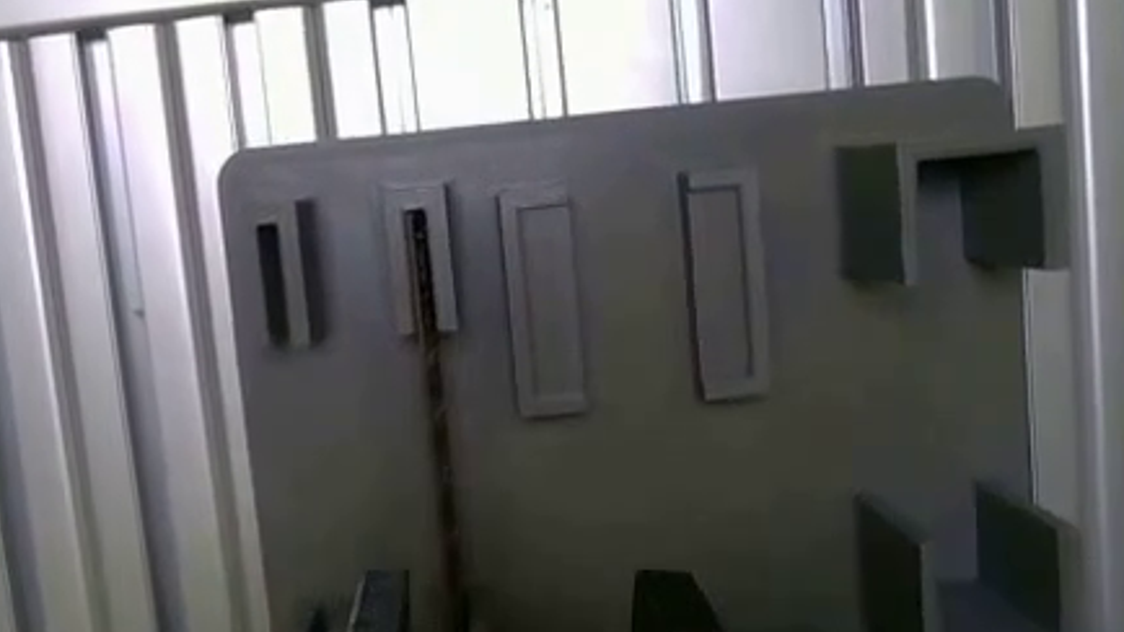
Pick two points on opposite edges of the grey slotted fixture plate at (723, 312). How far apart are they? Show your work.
True size ≈ 20.4 cm
Opposite edges: (263, 528), (1026, 449)
Size in pixels = √((1026 − 263)² + (528 − 449)²) = 767 px
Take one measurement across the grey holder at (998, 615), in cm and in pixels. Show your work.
True size ≈ 5.2 cm
Opposite edges: (860, 588), (1079, 568)
Size in pixels = √((1079 − 860)² + (588 − 568)²) = 220 px
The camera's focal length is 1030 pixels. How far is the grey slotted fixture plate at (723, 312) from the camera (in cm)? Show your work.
Distance from the camera = focal length × true size ÷ size in pixels = 1030 × 20.4 ÷ 767 = 27.4 cm
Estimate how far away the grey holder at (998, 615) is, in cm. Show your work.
Distance from the camera = focal length × true size ÷ size in pixels = 1030 × 5.2 ÷ 220 = 24.3 cm
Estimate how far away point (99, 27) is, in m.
0.271
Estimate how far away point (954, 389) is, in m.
0.268
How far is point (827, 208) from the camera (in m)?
0.262
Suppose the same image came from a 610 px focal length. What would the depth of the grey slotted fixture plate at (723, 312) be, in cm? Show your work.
Distance from the camera = focal length × true size ÷ size in pixels = 610 × 20.4 ÷ 767 = 16.2 cm
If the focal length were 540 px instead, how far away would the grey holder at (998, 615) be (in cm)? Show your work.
Distance from the camera = focal length × true size ÷ size in pixels = 540 × 5.2 ÷ 220 = 12.8 cm
